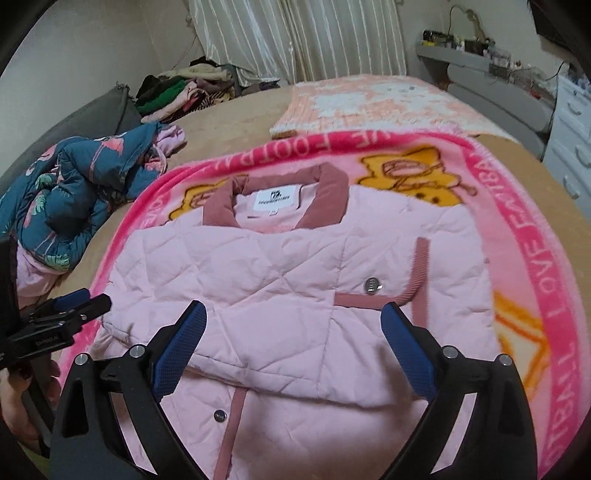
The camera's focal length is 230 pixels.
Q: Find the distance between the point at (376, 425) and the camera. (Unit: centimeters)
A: Roughly 12.9 cm
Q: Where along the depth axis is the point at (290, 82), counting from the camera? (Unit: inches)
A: Roughly 76.8 in
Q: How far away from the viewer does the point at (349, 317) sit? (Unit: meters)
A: Roughly 0.163 m
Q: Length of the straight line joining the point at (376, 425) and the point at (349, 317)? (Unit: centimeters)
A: Roughly 9.9 cm
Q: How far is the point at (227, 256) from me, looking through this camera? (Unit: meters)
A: Roughly 0.224 m
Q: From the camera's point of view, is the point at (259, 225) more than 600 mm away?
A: No
